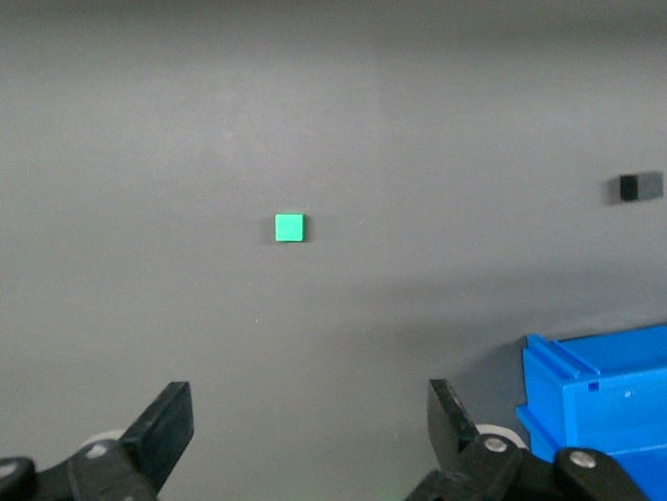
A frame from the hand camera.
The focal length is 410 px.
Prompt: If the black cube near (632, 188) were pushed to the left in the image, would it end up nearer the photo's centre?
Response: yes

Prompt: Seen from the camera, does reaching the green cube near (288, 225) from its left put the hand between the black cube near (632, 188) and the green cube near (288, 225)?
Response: no

